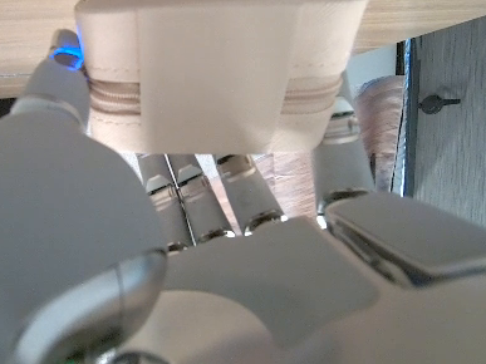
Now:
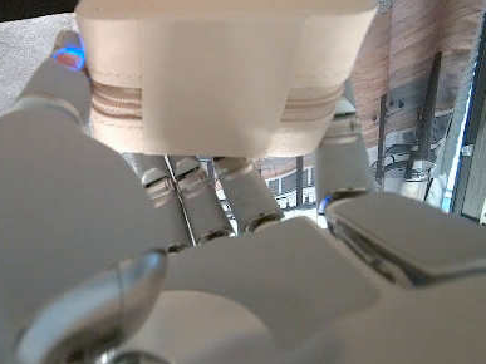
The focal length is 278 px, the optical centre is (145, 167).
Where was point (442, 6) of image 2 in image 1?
[372, 120]
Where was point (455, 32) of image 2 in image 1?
[382, 140]
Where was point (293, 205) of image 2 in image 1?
hidden
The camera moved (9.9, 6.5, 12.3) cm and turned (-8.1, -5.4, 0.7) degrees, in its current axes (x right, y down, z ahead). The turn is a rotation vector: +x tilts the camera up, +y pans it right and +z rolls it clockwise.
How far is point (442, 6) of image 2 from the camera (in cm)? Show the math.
In image 1: (372, 120)
Lens distortion: small, but non-square pixels can throw off triangulation
Depth ≈ 54.4 cm
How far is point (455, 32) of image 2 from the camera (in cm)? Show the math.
In image 1: (382, 140)
Lens distortion: small, but non-square pixels can throw off triangulation
Depth ≈ 52.1 cm
